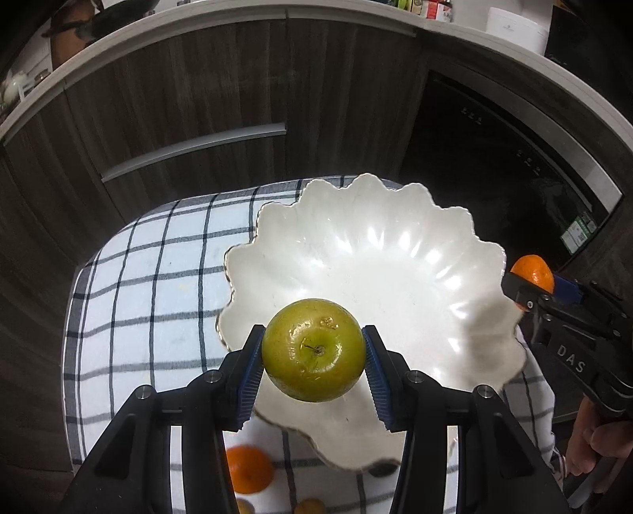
camera-to-black appliance door seen at (494, 157) distance: 39.4 cm
measured depth of the green apple seen at (314, 349): 9.0 cm
how much farther pixel (320, 133) is than the white scalloped bowl seen at (379, 245): 36.6 cm
depth to the blue-checked cloth seen at (158, 276): 24.9 cm
lens-to-pixel (365, 77) distance: 50.5 cm
pixel (153, 130) z distance from camera: 45.9 cm
pixel (162, 127) camera distance: 46.4 cm
